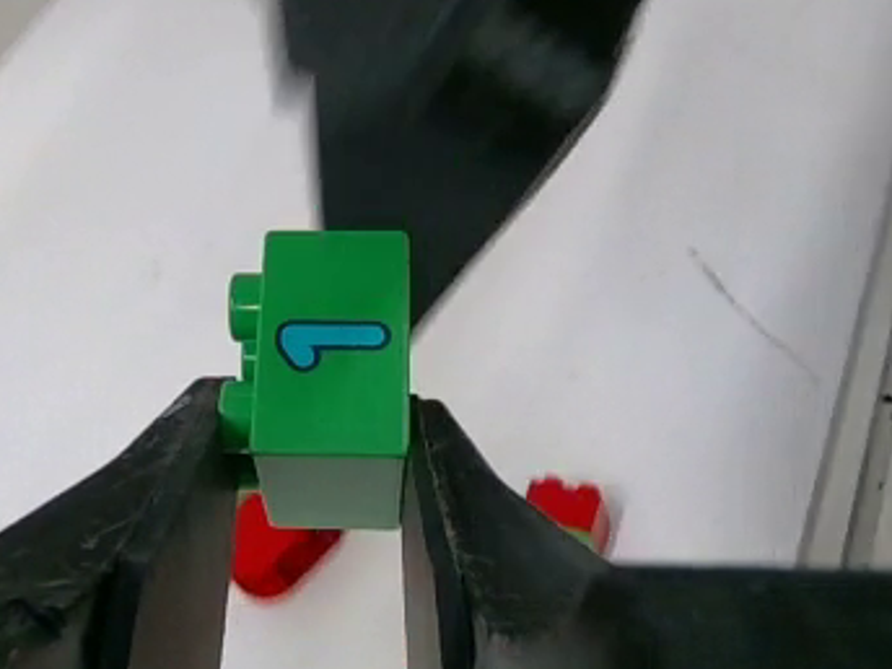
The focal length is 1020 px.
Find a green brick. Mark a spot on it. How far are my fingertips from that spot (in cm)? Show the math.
Where the fingertips would meet: at (318, 416), depth ≈ 14.9 cm
Green brick: at (317, 398), depth ≈ 12.5 cm
Ahead = object depth − fingertip depth = 12.5 − 14.9 = -2.4 cm
Right of the fingertips ≈ 0.1 cm
Down from the fingertips ≈ -0.5 cm
Straight-line distance = √(ahead² + right² + down²) = √((-2.4)² + 0.1² + (-0.5)²) = 2.5 cm
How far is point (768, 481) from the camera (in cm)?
43.8
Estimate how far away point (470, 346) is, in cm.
53.0
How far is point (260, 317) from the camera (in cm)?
12.9
